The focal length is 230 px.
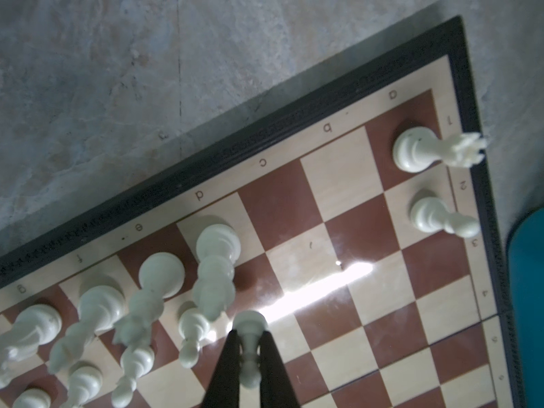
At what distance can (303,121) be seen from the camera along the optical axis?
0.101 metres

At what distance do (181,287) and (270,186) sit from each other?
62 millimetres

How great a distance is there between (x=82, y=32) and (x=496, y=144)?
8.16 inches

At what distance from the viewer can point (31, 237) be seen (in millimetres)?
103

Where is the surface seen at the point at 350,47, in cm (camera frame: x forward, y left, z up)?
(11.2, -3.5, 6.7)

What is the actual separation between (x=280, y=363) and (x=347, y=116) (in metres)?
0.094

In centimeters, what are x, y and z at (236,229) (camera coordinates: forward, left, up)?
(10.6, 1.7, -1.1)

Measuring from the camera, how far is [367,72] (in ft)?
0.338

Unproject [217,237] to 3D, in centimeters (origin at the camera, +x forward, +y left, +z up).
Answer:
(9.8, 2.4, -1.4)

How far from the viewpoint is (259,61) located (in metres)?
0.106

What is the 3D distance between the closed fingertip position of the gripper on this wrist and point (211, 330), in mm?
31

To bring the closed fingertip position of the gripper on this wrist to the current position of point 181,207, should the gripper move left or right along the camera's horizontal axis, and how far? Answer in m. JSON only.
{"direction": "left", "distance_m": 0.030}

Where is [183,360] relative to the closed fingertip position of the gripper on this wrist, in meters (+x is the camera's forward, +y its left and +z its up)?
(-0.002, 0.025, -0.008)

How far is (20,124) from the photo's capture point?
92 mm

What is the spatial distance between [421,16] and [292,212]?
0.334 ft

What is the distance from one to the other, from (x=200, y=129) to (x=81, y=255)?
0.077 m

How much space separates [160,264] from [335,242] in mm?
83

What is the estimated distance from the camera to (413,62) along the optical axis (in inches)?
4.16

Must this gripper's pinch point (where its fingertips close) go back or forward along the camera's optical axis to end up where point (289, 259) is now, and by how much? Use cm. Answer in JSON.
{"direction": "forward", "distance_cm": 2.2}

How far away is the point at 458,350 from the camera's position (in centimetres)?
14.6

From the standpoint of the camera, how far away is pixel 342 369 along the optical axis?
0.135 meters

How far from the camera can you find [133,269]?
101 mm
